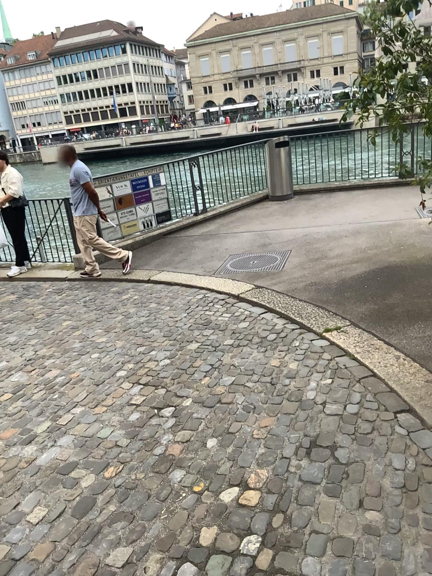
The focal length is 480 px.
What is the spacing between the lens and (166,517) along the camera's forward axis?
2.11m

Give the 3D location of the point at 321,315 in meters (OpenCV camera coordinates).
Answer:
(0.93, 0.29, 4.18)

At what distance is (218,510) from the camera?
2.11 meters

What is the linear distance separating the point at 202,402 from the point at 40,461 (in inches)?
39.0

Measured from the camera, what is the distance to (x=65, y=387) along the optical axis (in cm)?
345

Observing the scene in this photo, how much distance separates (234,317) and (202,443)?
199 cm

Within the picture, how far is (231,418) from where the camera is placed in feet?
9.22

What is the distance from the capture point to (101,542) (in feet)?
6.62

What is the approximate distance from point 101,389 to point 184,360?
666 mm

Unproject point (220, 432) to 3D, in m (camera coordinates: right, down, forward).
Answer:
(0.03, 0.84, 2.69)

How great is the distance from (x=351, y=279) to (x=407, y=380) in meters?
1.92

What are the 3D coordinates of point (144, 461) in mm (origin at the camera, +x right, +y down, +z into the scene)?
(-372, 942, 2514)

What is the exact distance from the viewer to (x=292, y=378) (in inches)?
126

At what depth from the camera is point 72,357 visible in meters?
3.96

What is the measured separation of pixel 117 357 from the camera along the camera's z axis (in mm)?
3855

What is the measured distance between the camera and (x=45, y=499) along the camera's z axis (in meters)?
2.32
